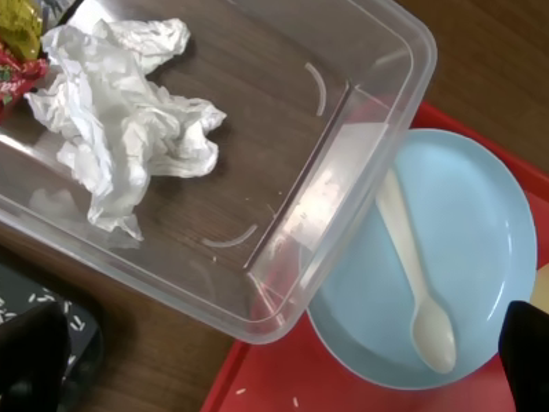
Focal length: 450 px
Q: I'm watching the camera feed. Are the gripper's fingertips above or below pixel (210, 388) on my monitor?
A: Above
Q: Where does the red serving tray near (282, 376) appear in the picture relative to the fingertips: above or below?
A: Below
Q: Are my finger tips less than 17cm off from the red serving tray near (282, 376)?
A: No
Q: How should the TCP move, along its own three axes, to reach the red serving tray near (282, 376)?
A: 0.4cm to the left, 20.2cm down, 14.8cm forward
